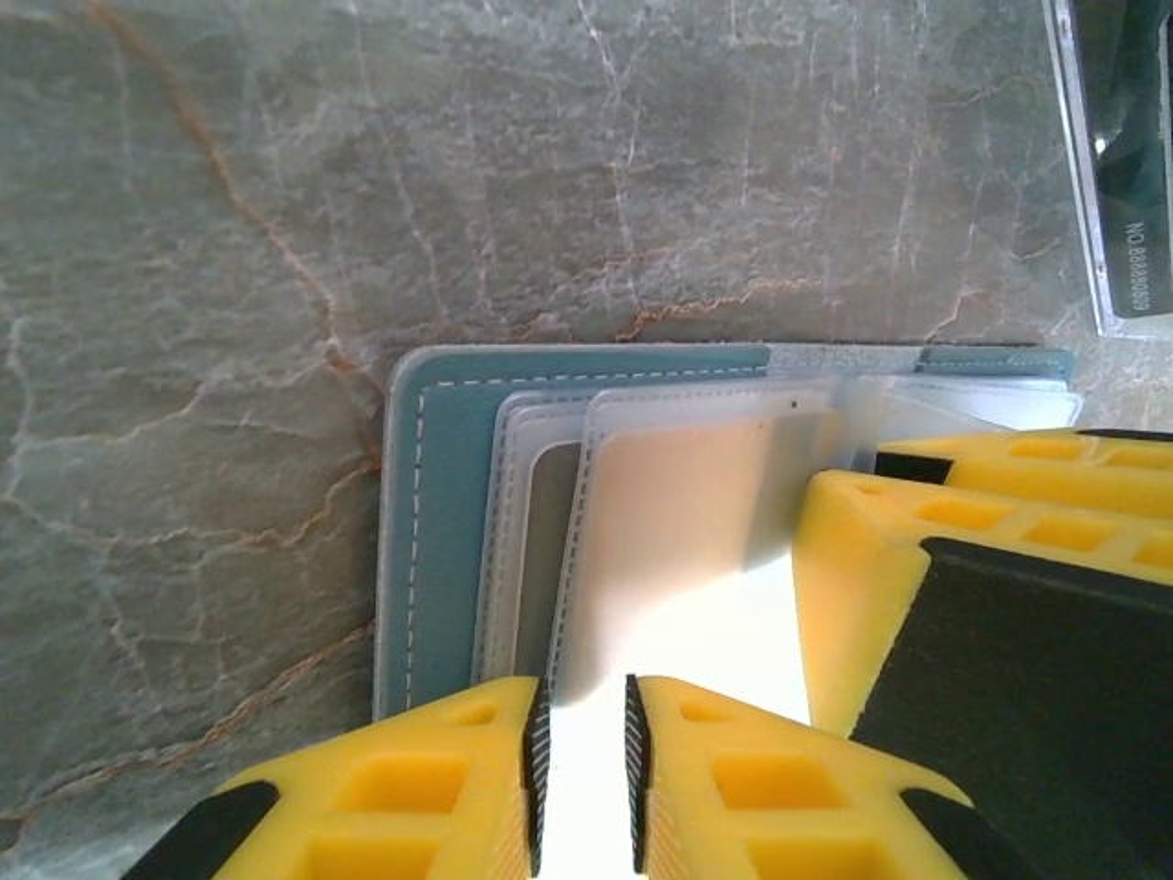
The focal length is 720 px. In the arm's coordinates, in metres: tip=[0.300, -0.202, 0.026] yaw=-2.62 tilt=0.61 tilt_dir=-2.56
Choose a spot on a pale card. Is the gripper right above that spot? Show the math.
Pale card: at (695, 532)
Going straight down, the gripper lands at: (545, 664)
Error right in the image: about 0.027 m
Error up in the image: about 0.012 m
Image right, in the arm's axes = (cos(yaw), sin(yaw)) = (cos(-2.62), sin(-2.62)) = (-0.867, -0.498)
Image up, in the arm's axes = (-sin(yaw), cos(yaw)) = (0.498, -0.867)
Move = error right * image right + error up * image up = 0.027 * (-0.867, -0.498) + 0.012 * (0.498, -0.867) = (-0.017, -0.024) m
Target = tip + move = (0.300, -0.202) + (-0.017, -0.024) = (0.283, -0.226) m
Length of the move = sqrt((-0.017)^2 + (-0.024)^2) = 0.029 m
Lined up (within 0.02 m)? 0.029 >= 0.02, so no
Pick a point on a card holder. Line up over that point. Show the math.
Card holder: at (413, 550)
Going straight down, the gripper lands at: (545, 664)
Error right in the image: about -0.016 m
Error up in the image: about 0.023 m
Image right, in the arm's axes = (cos(yaw), sin(yaw)) = (cos(-2.62), sin(-2.62)) = (-0.867, -0.498)
Image up, in the arm's axes = (-sin(yaw), cos(yaw)) = (0.498, -0.867)
Move = error right * image right + error up * image up = -0.016 * (-0.867, -0.498) + 0.023 * (0.498, -0.867) = (0.025, -0.012) m
Target = tip + move = (0.300, -0.202) + (0.025, -0.012) = (0.325, -0.214) m
Length of the move = sqrt(0.025^2 + (-0.012)^2) = 0.028 m
Lined up to begin with (within 0.02 m)? 0.028 >= 0.02, so no
